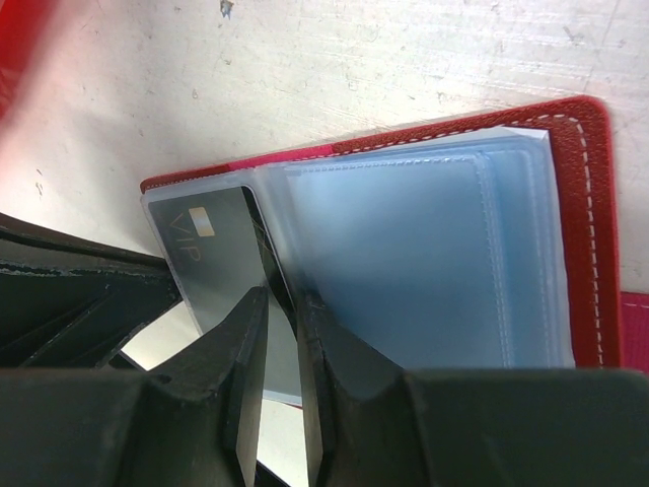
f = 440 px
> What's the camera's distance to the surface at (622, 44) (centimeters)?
Roughly 7.8 centimetres
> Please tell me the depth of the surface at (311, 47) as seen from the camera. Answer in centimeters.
Roughly 11.0 centimetres
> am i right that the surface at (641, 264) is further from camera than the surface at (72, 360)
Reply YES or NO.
NO
